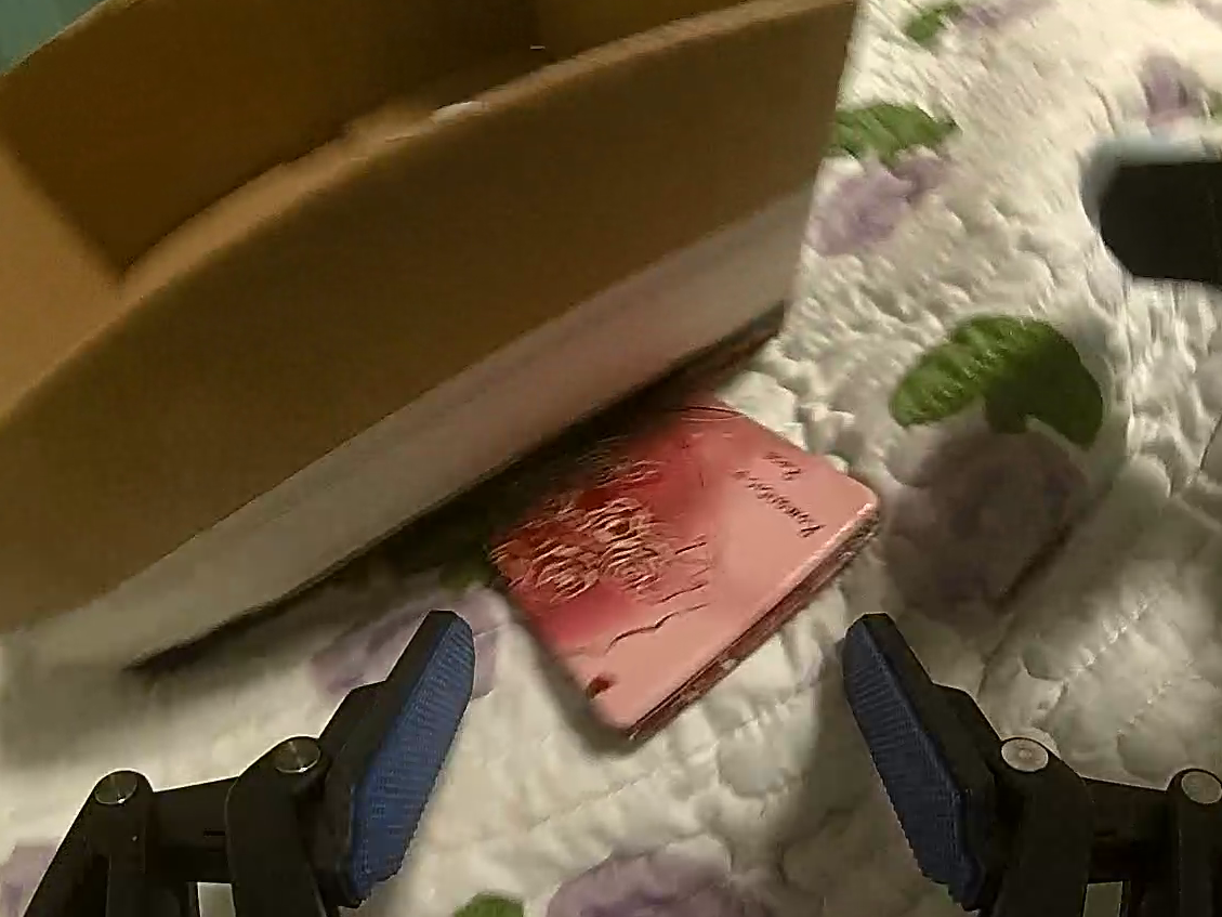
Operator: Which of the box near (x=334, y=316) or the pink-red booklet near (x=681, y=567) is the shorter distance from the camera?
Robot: the box
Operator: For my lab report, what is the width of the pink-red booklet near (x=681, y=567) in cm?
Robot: Close to 6.4 centimetres.
